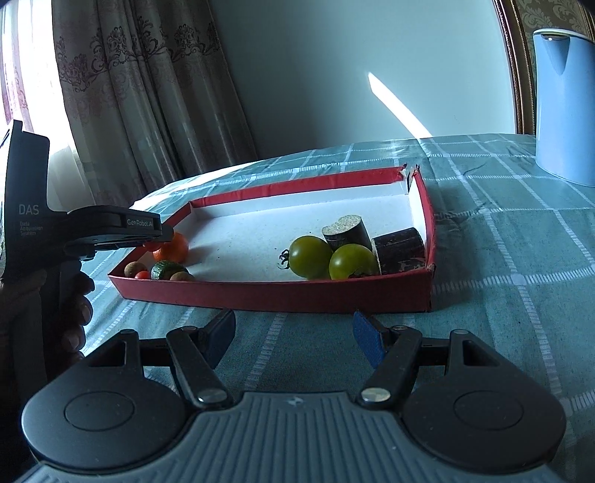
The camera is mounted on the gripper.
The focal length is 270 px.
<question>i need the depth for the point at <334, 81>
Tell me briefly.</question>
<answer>Maybe 989 millimeters.</answer>
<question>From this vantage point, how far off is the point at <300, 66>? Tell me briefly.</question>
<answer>Roughly 1015 millimeters from the viewpoint.</answer>
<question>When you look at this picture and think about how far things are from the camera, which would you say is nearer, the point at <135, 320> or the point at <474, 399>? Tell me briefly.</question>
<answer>Should be the point at <474, 399>.</answer>
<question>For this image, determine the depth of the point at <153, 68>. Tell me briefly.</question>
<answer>About 849 millimeters.</answer>
